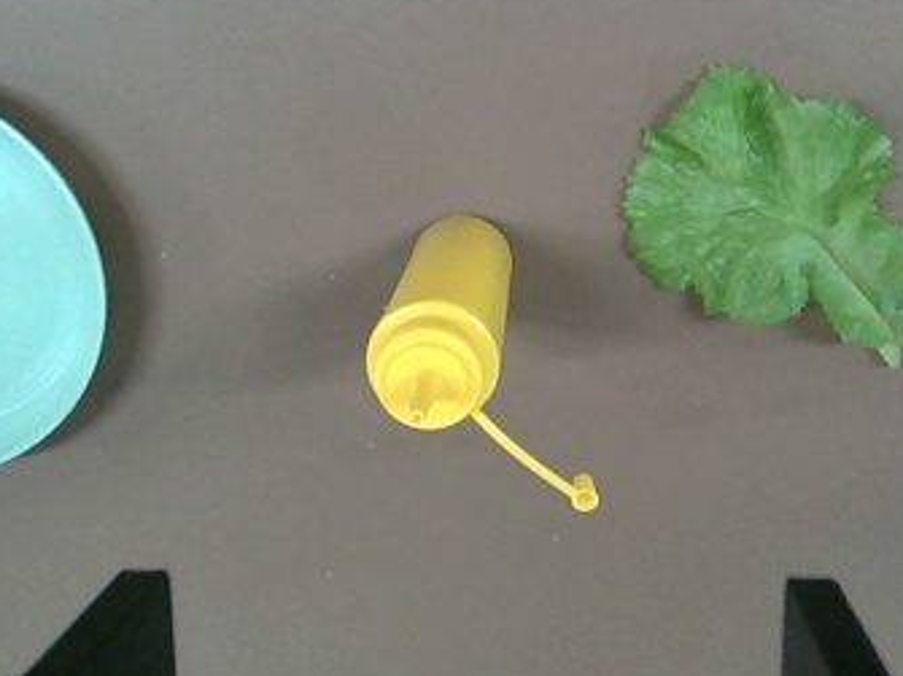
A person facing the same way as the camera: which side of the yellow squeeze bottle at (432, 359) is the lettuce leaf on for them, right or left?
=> Right.
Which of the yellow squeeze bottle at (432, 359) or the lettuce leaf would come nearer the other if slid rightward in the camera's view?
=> The yellow squeeze bottle.
